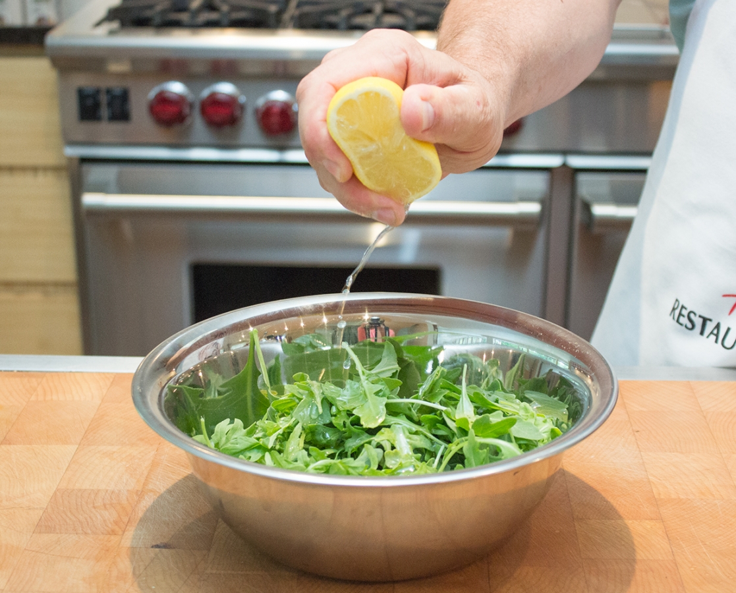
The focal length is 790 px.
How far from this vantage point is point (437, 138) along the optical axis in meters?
0.68

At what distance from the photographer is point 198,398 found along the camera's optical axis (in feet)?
2.18

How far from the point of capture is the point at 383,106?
64 cm

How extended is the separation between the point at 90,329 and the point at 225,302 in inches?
12.1

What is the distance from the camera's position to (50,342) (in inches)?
74.2

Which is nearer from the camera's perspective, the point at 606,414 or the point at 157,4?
the point at 606,414

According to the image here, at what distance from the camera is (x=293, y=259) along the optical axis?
1.67 metres

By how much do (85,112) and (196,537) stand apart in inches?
47.4

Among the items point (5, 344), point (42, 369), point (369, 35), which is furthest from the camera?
point (5, 344)

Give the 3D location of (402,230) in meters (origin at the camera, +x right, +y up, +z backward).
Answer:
(0.07, 0.14, -1.63)

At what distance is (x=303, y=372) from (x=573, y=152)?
1.04m

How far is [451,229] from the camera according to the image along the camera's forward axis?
1.63m

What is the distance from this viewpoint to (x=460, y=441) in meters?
0.59

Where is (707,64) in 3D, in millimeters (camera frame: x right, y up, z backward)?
(428, 292, -1000)

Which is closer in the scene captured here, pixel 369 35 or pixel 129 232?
pixel 369 35

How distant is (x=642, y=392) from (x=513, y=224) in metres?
0.80

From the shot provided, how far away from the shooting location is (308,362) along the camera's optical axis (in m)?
0.76

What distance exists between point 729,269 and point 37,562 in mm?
811

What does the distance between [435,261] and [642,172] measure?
0.47m

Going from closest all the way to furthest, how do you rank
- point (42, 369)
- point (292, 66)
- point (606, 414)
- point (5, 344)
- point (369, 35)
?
point (606, 414) < point (369, 35) < point (42, 369) < point (292, 66) < point (5, 344)

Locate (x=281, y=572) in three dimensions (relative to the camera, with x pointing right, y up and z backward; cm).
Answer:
(-7, -21, -59)

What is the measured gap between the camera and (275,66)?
1546mm

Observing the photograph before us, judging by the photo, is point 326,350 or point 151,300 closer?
point 326,350
